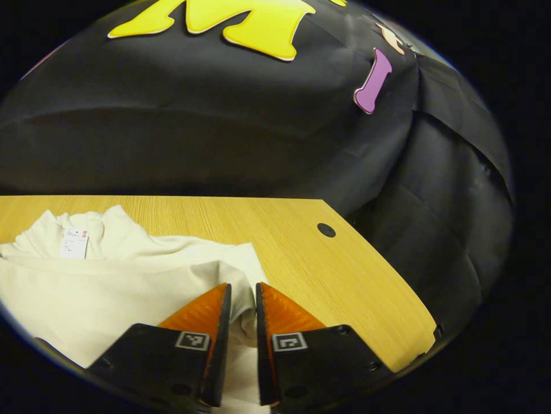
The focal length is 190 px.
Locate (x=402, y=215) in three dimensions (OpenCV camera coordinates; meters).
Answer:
(0.538, 0.035, 0.640)

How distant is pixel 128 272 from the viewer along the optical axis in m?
0.144

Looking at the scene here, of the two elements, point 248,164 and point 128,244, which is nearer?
point 128,244

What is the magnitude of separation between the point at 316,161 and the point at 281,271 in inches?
12.90

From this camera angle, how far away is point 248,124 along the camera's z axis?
0.984ft

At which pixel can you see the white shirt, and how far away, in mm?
[113,282], 122 mm

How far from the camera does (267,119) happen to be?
0.313 m

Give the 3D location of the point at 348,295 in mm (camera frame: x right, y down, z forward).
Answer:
(121, 157, 246)

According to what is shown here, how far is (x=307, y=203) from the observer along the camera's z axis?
0.493 meters

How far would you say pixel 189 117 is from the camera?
23.5cm

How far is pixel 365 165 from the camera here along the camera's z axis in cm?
57.6

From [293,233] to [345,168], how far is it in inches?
12.97

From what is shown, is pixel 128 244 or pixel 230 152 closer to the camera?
pixel 128 244

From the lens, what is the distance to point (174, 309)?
131 millimetres

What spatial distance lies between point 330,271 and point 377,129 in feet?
1.703

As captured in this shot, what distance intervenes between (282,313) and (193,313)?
0.053m

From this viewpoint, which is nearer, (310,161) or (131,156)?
(131,156)

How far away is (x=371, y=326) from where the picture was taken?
0.205 meters

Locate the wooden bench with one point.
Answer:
[331, 270]
